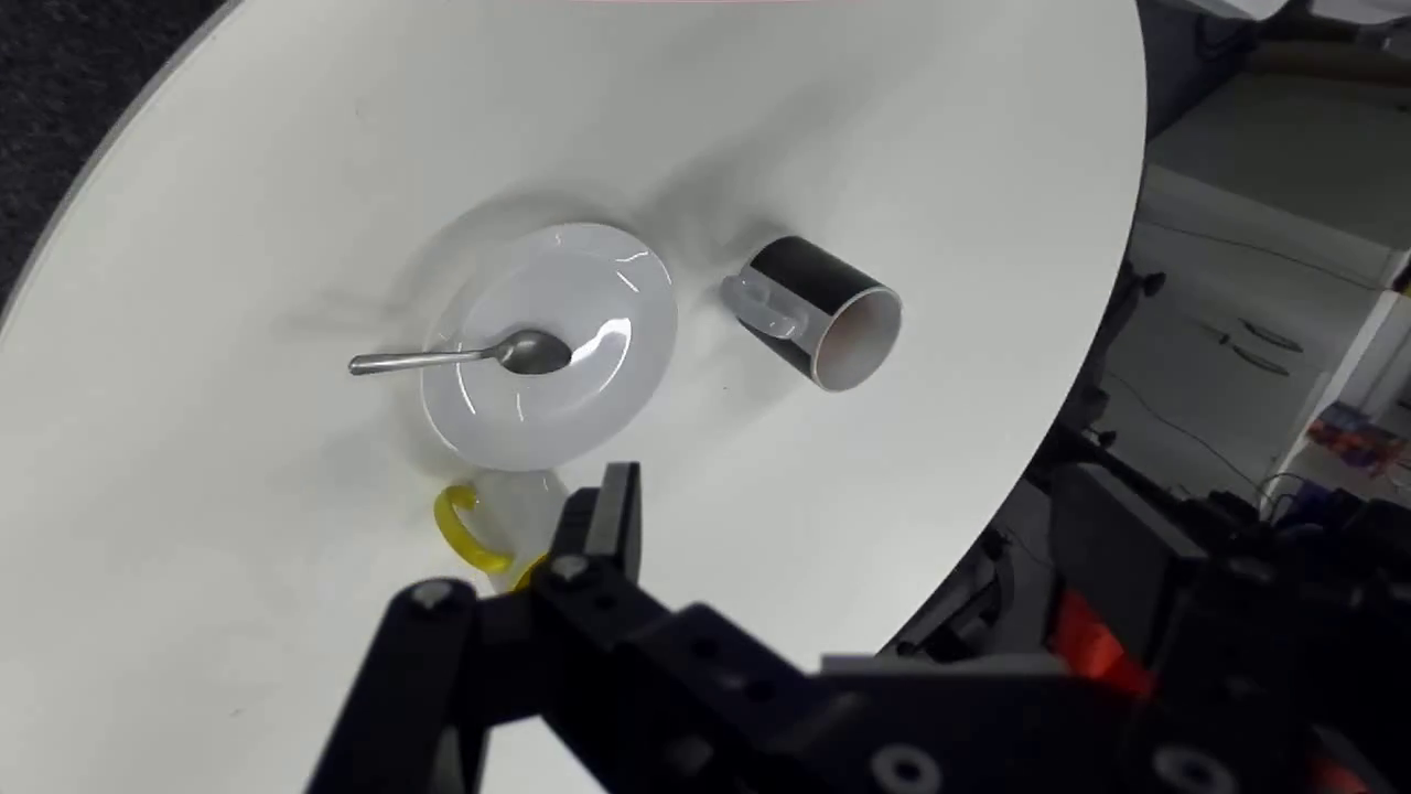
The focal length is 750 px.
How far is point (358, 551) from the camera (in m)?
0.52
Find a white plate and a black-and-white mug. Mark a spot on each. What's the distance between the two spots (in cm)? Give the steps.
White plate: at (575, 282), depth ≈ 49.9 cm
Black-and-white mug: at (816, 307), depth ≈ 53.0 cm
Gap in the image plane ≈ 16.5 cm
Depth gap = 53.0 - 49.9 = 3.1 cm
Straight-line distance = sqrt(gap in the image plane^2 + depth gap^2) = sqrt(16.5^2 + 3.1^2) = 16.8 cm
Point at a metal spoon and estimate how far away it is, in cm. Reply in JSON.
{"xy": [531, 354], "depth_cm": 50.3}
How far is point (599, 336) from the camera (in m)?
0.54
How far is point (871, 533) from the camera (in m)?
0.98
